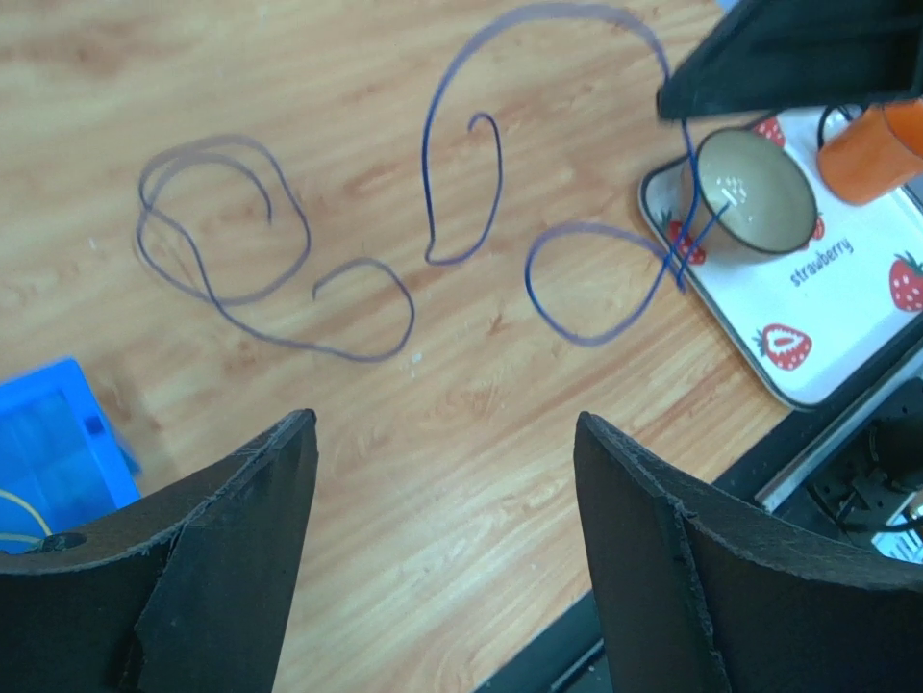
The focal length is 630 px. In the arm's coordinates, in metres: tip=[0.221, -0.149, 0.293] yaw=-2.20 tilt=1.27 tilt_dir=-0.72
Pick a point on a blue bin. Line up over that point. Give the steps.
Blue bin: at (5, 468)
Going straight down, the gripper lands at: (322, 540)
Offset right in the image ~ -0.180 m
Offset up in the image ~ 0.028 m
Image right, in the arm's axes = (cos(yaw), sin(yaw)) = (cos(-2.20), sin(-2.20)) = (-0.589, -0.808)
Image up, in the arm's axes = (-sin(yaw), cos(yaw)) = (0.808, -0.589)
Move = offset right * image right + offset up * image up = -0.180 * (-0.589, -0.808) + 0.028 * (0.808, -0.589) = (0.129, 0.129) m
Goal = tip + move = (0.221, -0.149) + (0.129, 0.129) = (0.350, -0.020) m
Distance to move = sqrt(0.129**2 + 0.129**2) = 0.182 m
Lined up already (within 0.02 m)? 0.182 >= 0.02, so no
